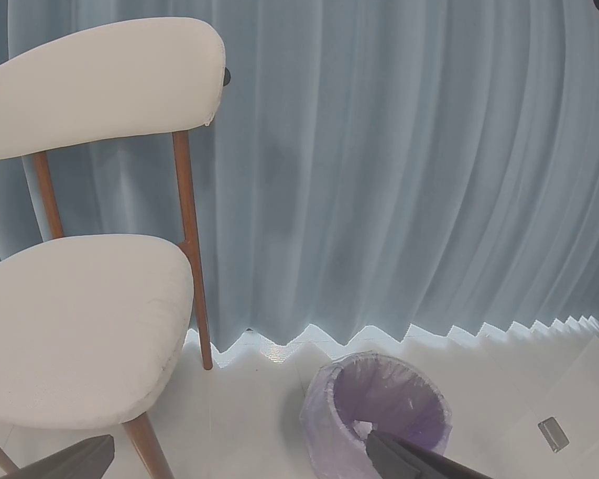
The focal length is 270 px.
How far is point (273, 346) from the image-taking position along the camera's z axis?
2.872 ft

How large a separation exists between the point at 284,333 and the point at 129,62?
2.502 ft

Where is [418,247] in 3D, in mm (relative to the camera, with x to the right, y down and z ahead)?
(361, 14, 821)

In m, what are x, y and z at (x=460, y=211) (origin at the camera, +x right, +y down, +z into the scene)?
(0.507, -0.104, 0.837)

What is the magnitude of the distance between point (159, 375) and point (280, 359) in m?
0.659

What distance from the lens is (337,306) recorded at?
85.5 centimetres

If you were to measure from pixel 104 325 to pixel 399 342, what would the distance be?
0.938 metres

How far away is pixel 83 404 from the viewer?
6.07 inches

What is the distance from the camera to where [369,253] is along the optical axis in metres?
0.741

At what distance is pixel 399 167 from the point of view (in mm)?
646

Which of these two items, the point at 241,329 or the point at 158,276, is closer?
the point at 158,276

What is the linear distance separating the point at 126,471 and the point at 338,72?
1.023 metres

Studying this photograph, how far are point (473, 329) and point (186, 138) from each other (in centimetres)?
120.9

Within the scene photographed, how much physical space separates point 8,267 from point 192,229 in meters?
0.368

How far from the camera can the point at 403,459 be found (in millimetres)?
66

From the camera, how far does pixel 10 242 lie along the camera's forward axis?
17.64 inches

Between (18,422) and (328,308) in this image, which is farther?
(328,308)

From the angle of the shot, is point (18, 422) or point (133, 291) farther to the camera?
point (133, 291)

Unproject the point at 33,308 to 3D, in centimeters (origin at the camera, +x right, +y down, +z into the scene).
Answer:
(-33.0, 7.0, 22.9)

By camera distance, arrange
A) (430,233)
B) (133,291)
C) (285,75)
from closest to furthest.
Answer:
(133,291) < (285,75) < (430,233)

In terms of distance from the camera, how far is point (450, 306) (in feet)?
3.078

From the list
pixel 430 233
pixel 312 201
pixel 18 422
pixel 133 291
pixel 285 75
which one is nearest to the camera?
pixel 18 422

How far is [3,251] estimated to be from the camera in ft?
1.441
